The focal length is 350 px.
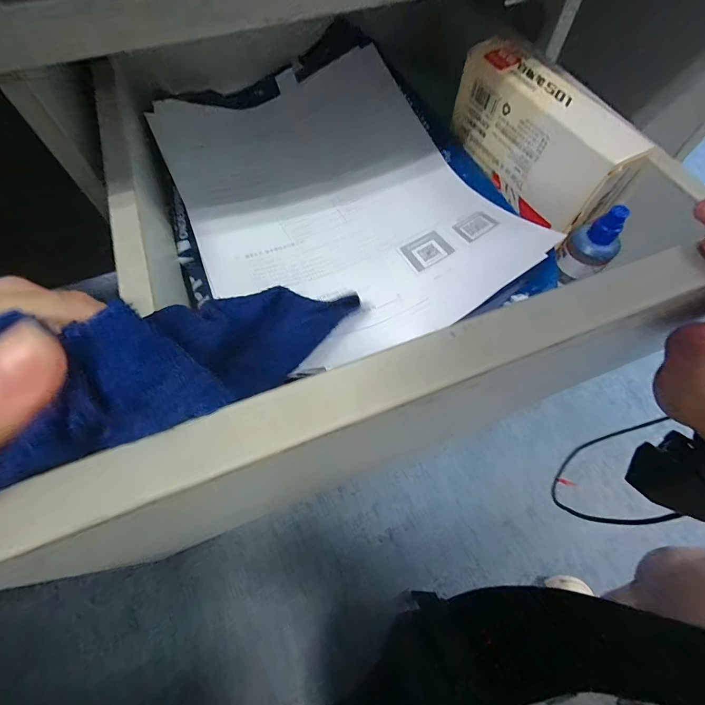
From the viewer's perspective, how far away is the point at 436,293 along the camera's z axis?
242mm

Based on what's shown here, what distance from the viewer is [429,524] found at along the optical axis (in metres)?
0.61

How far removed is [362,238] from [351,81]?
17.9cm

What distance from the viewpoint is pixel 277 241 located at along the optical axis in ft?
0.87

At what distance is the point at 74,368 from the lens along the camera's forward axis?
0.08m

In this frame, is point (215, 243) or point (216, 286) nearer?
point (216, 286)

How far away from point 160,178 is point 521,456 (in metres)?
0.70

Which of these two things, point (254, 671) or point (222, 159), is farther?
point (254, 671)

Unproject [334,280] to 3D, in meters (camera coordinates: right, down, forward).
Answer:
(-0.013, -0.052, 0.253)

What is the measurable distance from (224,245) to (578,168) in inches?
9.64

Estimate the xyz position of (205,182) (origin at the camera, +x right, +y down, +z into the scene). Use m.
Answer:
(-0.120, -0.139, 0.286)

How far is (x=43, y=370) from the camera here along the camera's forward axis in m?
0.08

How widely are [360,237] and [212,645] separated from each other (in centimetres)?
62.8

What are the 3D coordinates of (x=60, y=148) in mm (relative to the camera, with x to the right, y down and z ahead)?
(-189, -132, 227)

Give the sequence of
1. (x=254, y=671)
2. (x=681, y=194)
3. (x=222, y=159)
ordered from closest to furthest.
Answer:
1. (x=681, y=194)
2. (x=222, y=159)
3. (x=254, y=671)

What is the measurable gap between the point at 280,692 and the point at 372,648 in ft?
0.46

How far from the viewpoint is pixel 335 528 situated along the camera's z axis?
600mm

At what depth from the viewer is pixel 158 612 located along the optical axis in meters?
0.53

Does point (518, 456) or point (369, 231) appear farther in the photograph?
point (518, 456)

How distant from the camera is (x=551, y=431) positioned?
68.0 centimetres

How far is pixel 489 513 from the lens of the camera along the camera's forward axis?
24.46 inches

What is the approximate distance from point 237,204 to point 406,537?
1.861 feet

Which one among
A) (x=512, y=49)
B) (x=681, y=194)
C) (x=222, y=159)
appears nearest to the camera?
(x=681, y=194)
